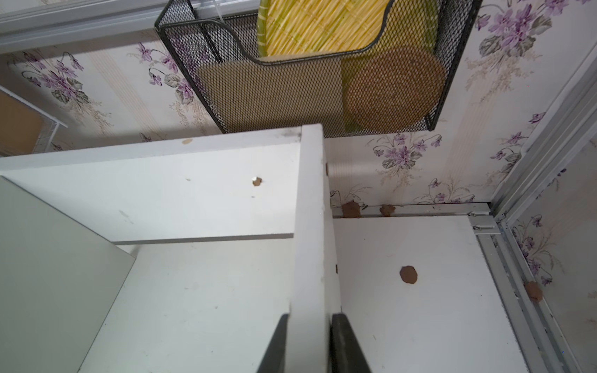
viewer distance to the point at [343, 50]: 248 mm
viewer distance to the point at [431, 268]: 407 mm
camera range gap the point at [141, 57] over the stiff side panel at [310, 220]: 272 mm
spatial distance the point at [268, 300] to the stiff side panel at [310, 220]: 112 mm
